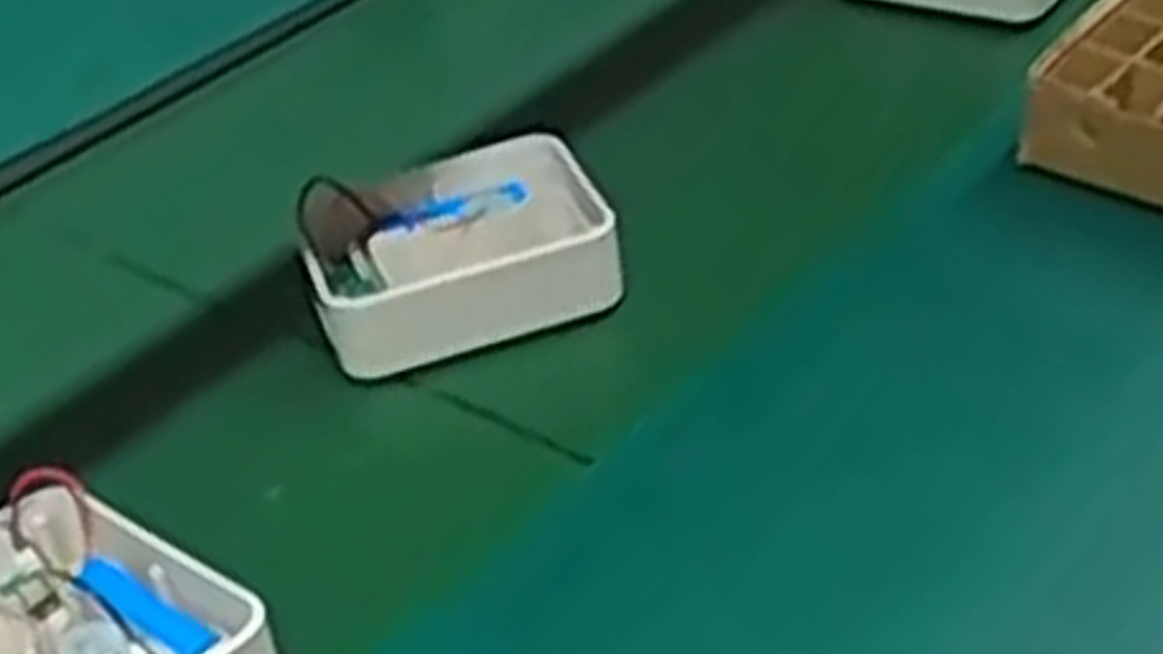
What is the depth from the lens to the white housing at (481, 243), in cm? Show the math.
Edge pixels: (308, 284), (616, 218)
True size across the view ≈ 14.0 cm
Size in pixels = √((616 - 308)² + (284 - 218)²) = 315 px
Focal length ≈ 1800 px
Depth = focal length · true size / size in pixels = 1800 · 14.0 / 315 = 80.0 cm
